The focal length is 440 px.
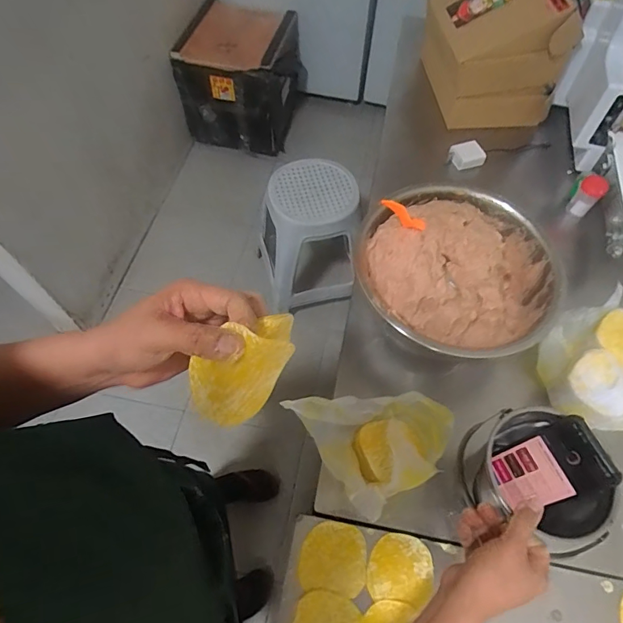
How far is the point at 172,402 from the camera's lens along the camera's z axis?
1494mm

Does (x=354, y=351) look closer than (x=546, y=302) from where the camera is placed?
No

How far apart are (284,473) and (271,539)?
8.41 inches

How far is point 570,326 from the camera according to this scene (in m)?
0.677

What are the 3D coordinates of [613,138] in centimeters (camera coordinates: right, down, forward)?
(55.6, -31.9, 78.9)

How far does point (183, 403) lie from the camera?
58.56 inches

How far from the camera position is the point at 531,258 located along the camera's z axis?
643 mm

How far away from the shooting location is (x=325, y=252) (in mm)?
1857

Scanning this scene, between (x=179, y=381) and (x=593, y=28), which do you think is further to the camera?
(x=179, y=381)

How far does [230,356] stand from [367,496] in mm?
310

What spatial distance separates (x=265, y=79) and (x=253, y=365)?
175.9 cm

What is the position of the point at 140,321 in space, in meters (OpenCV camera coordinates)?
(-0.112, 0.007, 0.289)

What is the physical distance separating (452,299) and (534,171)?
0.576 m

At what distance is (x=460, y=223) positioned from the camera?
60.1 centimetres

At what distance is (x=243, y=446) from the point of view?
4.579 ft

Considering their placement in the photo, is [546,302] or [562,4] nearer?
[546,302]

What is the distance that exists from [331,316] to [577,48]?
1.038 metres

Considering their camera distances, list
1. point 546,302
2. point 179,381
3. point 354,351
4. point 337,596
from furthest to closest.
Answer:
point 179,381
point 354,351
point 546,302
point 337,596

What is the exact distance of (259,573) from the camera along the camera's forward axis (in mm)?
1224

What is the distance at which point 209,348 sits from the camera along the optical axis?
27.8 centimetres

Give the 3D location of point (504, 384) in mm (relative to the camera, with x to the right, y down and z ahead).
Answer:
(294, 112, 657)

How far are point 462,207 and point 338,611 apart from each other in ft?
1.790

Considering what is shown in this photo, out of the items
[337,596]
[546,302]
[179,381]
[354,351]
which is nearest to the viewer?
[337,596]
